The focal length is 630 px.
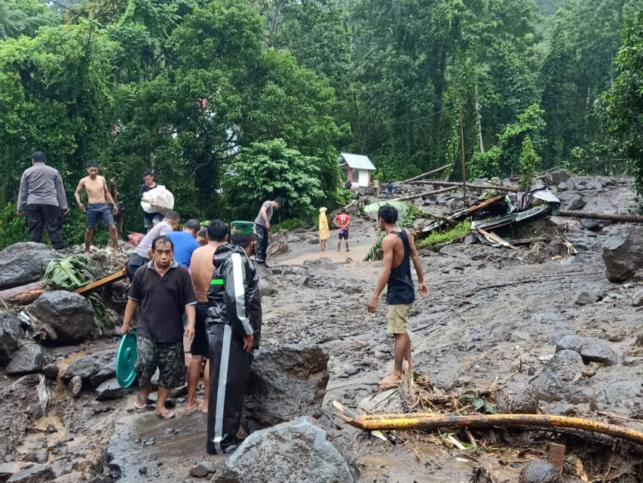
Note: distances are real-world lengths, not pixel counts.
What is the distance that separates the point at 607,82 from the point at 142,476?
4587cm

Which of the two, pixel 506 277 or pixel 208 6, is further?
pixel 208 6

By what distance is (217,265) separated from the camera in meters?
5.29

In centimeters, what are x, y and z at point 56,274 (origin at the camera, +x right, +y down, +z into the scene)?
(-375, 47, 929)

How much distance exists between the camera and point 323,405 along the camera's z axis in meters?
5.88

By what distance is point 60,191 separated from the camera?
35.1 ft

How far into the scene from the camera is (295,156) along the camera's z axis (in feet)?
83.7

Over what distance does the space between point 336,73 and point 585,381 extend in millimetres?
35568

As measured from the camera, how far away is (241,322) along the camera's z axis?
187 inches

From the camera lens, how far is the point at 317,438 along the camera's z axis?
148 inches

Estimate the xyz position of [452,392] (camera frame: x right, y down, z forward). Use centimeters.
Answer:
(118, 136, 563)

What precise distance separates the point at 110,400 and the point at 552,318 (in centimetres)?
595

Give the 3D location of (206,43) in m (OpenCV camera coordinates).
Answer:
(-4.48, -7.79, 25.28)

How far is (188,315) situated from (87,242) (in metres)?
5.45

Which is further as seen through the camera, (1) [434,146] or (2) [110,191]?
(1) [434,146]

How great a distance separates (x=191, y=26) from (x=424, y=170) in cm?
2395

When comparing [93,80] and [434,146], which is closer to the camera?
[93,80]

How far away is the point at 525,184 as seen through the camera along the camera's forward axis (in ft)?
86.2

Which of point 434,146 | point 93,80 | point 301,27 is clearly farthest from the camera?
point 434,146

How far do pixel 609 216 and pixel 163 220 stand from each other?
12882mm

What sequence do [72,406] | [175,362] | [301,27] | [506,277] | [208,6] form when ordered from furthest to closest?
[301,27]
[208,6]
[506,277]
[72,406]
[175,362]

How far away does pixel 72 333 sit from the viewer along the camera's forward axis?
28.8 ft

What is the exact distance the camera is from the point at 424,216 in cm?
2204
